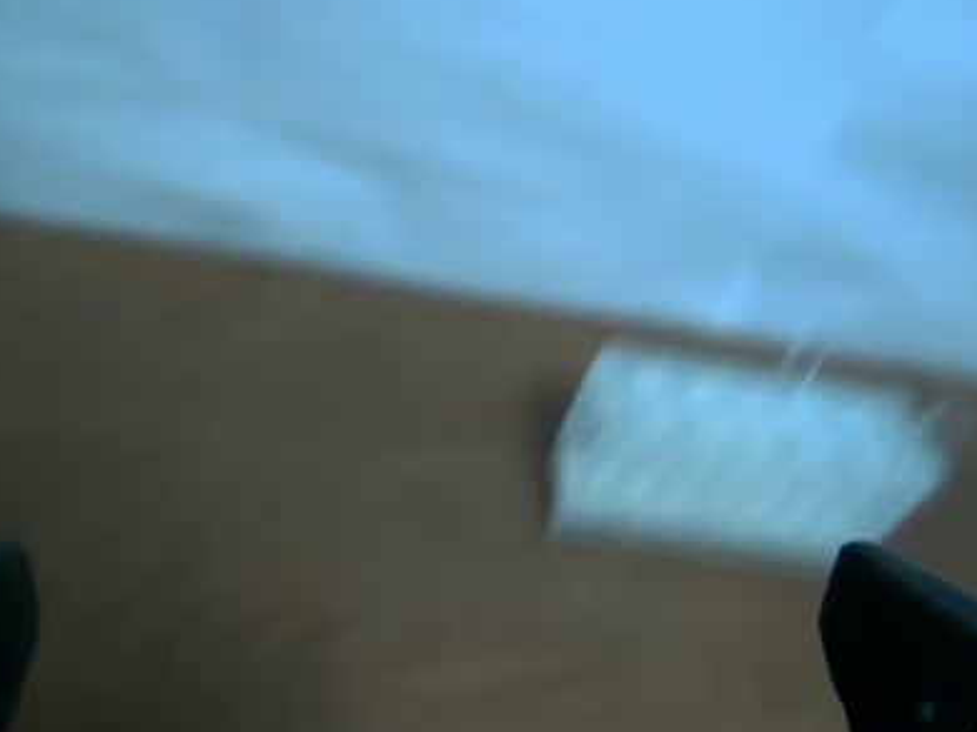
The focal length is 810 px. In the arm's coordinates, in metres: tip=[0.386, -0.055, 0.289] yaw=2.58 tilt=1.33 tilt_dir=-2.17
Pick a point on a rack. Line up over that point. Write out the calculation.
Rack: pixel (742, 457)
Spot straight below the gripper: below the image
Gap right in the image ≈ 0.190 m
Gap up in the image ≈ 0.212 m
Image right, in the arm's axes = (cos(yaw), sin(yaw)) = (cos(2.58), sin(2.58)) = (-0.846, 0.533)
Image up, in the arm's axes = (-sin(yaw), cos(yaw)) = (-0.533, -0.846)
Move = gap right · image right + gap up · image up = 0.190 · (-0.846, 0.533) + 0.212 · (-0.533, -0.846) = (-0.274, -0.078) m
New position = tip + move = (0.386, -0.055) + (-0.274, -0.078) = (0.112, -0.133) m
Length of the move = √((-0.274)² + (-0.078)²) = 0.285 m
Lined up already (within 0.02 m)? 0.285 ≥ 0.02, so no
